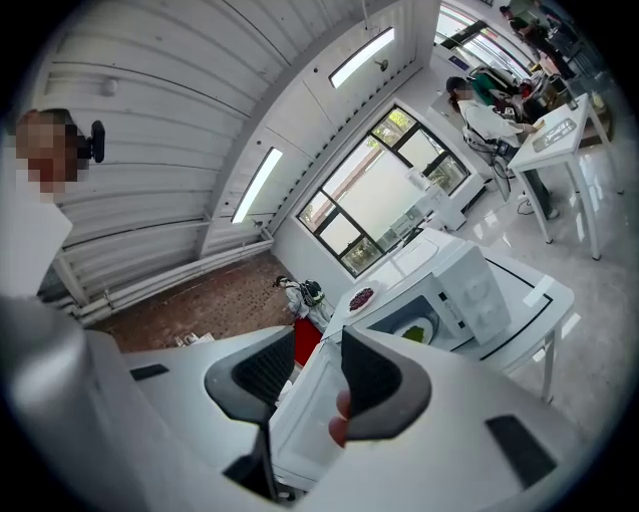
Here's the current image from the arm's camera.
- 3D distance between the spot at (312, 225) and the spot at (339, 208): 81 cm
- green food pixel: (414, 334)
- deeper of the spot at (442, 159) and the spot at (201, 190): the spot at (442, 159)
